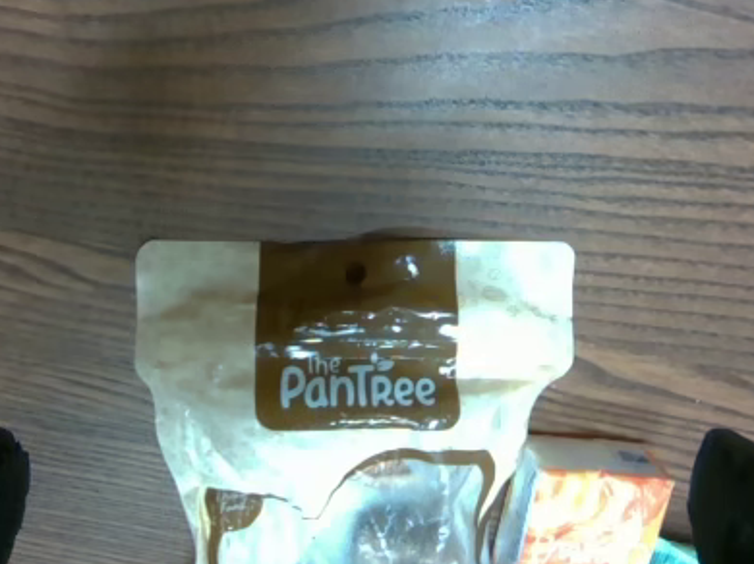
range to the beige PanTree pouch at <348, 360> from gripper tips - 0.12m
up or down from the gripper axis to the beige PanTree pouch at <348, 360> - down
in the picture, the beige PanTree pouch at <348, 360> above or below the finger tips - above
